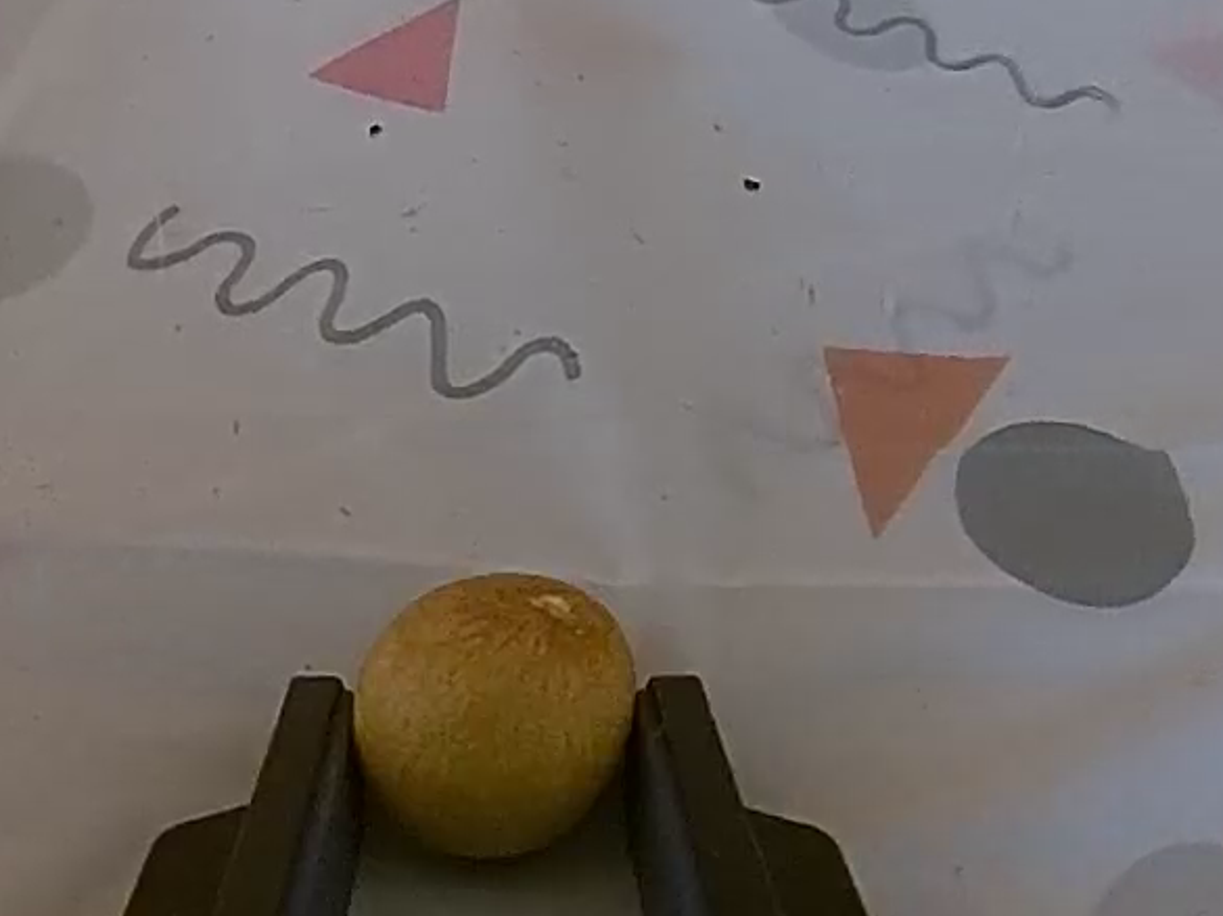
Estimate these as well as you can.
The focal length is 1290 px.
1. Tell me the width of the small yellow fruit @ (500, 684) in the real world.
Roughly 25 mm.
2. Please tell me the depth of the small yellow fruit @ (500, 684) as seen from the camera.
Maybe 109 mm.
